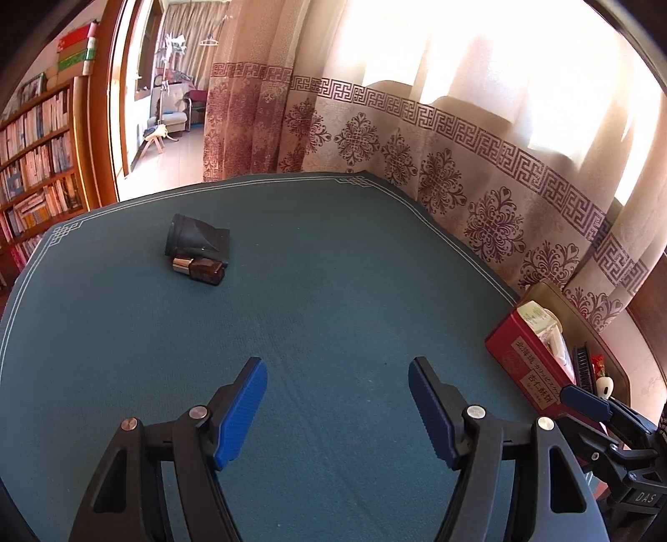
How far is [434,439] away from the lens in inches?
2.95

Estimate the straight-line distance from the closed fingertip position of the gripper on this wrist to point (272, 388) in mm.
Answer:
79

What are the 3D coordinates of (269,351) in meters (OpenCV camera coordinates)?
(-0.056, 0.048, 0.202)

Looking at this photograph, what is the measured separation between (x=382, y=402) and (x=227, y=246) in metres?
0.236

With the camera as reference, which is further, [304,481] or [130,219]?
[130,219]

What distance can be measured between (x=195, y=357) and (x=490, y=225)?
0.444m

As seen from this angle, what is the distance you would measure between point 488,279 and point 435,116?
32.3 centimetres

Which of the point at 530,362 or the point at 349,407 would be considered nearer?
the point at 349,407

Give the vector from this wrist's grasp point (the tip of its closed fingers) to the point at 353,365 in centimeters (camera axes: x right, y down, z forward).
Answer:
(1.4, 2.6, 7.9)

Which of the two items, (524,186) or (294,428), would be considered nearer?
(294,428)

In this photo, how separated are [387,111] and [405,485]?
0.656 m

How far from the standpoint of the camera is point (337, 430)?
167 millimetres

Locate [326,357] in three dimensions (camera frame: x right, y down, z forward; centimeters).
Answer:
(-0.9, 5.4, 21.0)

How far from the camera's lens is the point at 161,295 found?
0.218 m

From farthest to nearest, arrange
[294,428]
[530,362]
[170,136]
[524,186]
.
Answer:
[170,136] → [524,186] → [530,362] → [294,428]

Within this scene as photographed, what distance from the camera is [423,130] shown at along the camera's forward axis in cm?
39.2

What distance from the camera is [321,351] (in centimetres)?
21.3

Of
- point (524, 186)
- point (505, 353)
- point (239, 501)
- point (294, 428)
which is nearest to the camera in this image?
point (239, 501)

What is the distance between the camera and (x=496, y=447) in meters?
0.054

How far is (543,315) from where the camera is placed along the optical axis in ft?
0.710

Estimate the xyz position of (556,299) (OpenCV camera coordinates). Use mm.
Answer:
(342, 10, 292)

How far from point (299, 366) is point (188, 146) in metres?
3.605

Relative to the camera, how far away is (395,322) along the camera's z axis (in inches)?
10.02

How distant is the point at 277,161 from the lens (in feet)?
2.381

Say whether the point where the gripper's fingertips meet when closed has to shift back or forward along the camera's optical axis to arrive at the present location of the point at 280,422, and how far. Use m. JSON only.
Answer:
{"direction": "forward", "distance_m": 0.032}

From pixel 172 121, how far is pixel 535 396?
4.409m

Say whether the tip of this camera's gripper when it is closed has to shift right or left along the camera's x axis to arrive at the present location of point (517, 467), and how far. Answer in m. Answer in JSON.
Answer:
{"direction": "right", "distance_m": 0.061}
